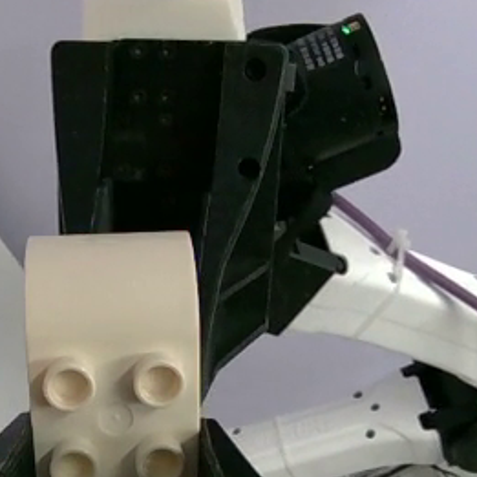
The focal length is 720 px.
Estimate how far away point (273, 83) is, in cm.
23.2
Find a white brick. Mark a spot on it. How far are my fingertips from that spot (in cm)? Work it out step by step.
Where the fingertips would meet: at (118, 427), depth ≈ 14.9 cm
White brick: at (114, 366), depth ≈ 13.2 cm
Forward = object depth − fingertip depth = 13.2 − 14.9 = -1.7 cm
Right of the fingertips ≈ 0.0 cm
Down from the fingertips ≈ -1.3 cm
Total distance = √(forward² + right² + down²) = √((-1.7)² + 0.0² + (-1.3)²) = 2.1 cm
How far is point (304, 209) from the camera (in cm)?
36.0
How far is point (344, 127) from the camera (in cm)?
31.6
